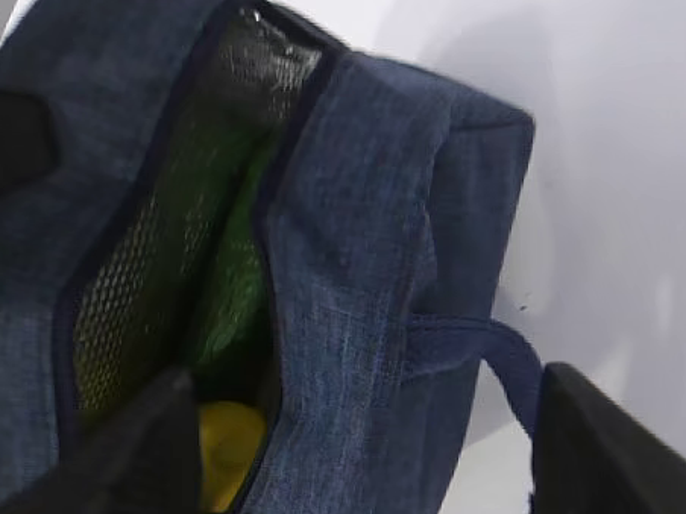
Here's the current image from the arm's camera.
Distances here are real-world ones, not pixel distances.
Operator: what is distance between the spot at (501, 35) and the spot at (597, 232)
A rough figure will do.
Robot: 12 cm.
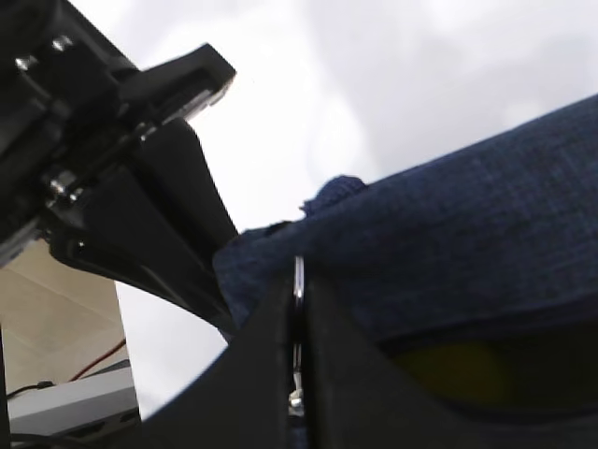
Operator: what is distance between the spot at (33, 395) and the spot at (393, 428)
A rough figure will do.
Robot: 80 cm.
